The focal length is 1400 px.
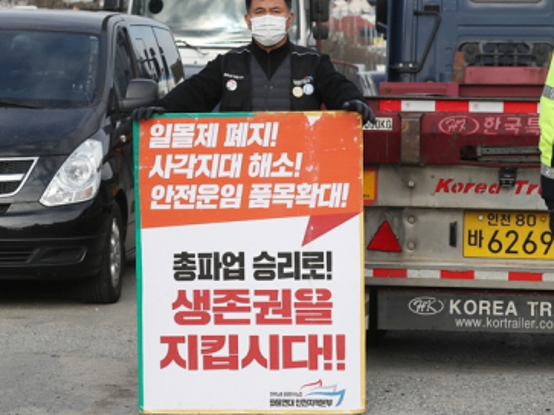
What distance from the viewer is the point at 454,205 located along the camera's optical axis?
23.0ft

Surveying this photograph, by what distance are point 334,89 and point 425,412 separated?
151cm

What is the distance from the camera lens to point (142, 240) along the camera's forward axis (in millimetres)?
6295

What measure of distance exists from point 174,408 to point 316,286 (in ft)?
2.73

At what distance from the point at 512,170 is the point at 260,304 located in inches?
60.5

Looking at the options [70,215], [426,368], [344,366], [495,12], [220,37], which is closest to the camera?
[344,366]

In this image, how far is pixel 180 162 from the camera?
20.6ft

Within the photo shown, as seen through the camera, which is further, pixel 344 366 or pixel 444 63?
pixel 444 63

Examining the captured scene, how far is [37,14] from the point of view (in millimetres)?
10927

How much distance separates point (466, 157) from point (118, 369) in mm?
2121

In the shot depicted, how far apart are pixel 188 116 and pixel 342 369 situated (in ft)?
4.32

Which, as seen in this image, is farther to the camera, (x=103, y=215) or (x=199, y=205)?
(x=103, y=215)

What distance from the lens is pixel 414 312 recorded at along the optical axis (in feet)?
23.4

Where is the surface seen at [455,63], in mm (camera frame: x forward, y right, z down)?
(11511, 1468, -1186)

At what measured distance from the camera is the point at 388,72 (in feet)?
40.4

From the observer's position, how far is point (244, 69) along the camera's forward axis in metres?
6.48

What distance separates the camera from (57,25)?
1050cm

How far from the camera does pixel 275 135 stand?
20.4ft

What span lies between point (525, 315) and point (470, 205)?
2.03 ft

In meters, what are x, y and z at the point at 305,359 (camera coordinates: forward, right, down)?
(6.22, 0.13, 0.67)

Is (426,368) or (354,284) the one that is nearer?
(354,284)

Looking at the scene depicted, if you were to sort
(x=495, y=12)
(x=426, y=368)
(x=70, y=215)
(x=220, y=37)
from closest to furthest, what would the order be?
(x=426, y=368), (x=70, y=215), (x=495, y=12), (x=220, y=37)

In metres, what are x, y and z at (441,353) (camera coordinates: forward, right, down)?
(7.94, 0.93, 0.82)
